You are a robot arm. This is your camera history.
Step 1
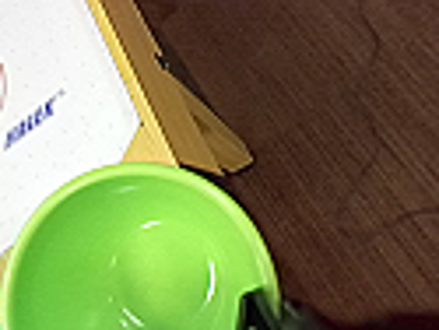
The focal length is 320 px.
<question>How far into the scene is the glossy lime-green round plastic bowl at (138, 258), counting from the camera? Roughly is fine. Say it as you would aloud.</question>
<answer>One hundred ninety-five millimetres.</answer>
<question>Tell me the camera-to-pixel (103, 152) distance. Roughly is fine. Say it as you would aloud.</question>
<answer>Two hundred ninety-seven millimetres.</answer>
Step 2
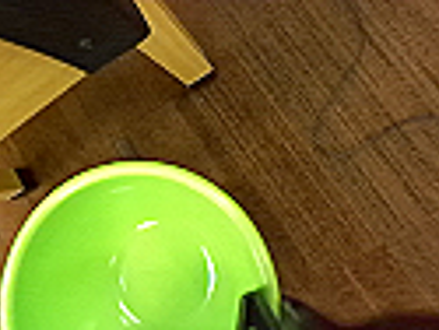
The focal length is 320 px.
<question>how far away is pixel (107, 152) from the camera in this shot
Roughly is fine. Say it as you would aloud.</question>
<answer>Nine hundred forty-two millimetres.</answer>
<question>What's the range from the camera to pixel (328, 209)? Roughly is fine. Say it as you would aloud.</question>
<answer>Seven hundred seventy-nine millimetres.</answer>
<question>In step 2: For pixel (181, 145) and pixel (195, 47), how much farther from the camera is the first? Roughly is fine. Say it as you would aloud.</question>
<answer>Two hundred millimetres.</answer>
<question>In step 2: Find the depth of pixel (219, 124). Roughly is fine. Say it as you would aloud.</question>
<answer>Eight hundred forty-three millimetres.</answer>
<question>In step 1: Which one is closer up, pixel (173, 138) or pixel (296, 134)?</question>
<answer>Pixel (173, 138).</answer>
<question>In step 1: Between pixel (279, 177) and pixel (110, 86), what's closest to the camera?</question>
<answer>Pixel (110, 86).</answer>
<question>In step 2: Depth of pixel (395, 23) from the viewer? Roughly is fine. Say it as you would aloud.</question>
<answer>Seven hundred twenty-seven millimetres.</answer>
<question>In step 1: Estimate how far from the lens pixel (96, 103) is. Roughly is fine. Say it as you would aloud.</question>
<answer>Three hundred seven millimetres.</answer>
